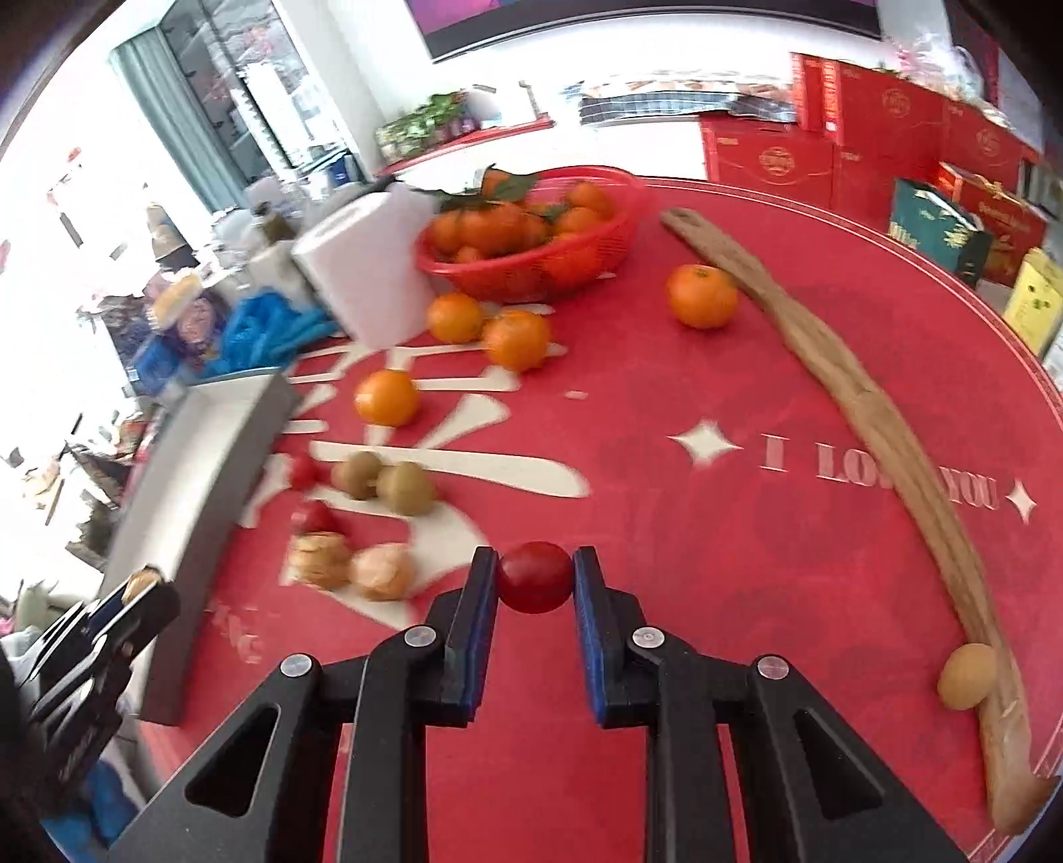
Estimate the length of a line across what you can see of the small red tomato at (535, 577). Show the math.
True size ≈ 2.1 cm
Edges: (535, 541), (535, 615)
Size in pixels = 615 - 541 = 74 px
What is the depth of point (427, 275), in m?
0.267
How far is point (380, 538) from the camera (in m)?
0.192
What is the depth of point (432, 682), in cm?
6.6
